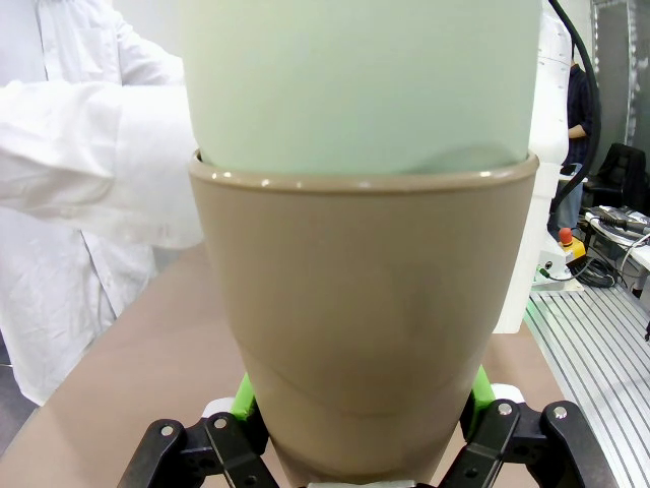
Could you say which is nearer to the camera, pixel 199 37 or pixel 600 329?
pixel 199 37

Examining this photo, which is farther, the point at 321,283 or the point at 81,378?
the point at 81,378

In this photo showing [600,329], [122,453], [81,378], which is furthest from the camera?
[600,329]

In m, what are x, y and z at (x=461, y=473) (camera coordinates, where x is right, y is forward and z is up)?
(0.031, 0.070, -0.051)

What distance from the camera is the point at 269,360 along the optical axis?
0.079 m

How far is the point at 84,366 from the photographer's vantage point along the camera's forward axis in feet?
1.290

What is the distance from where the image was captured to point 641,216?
0.891 meters

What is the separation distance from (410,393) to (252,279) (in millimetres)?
44

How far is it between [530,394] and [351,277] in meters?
0.396

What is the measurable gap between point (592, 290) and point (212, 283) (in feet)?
2.981

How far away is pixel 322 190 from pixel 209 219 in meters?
0.025

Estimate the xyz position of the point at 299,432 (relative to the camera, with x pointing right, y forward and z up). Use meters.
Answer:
(-0.007, 0.089, -0.048)

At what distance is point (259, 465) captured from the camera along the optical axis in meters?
0.079

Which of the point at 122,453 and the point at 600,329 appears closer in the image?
the point at 122,453

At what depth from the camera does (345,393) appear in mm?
76

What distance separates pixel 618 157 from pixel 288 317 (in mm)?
3311

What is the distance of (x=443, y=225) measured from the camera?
0.191 feet

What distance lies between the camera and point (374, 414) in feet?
0.260

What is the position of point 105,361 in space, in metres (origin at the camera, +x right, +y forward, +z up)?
(-0.288, 0.406, -0.145)

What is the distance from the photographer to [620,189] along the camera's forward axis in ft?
6.878

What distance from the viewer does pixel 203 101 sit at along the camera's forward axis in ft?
0.202

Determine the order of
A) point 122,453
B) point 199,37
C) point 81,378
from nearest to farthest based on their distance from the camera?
point 199,37 → point 122,453 → point 81,378

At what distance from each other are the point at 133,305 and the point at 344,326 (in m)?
0.562
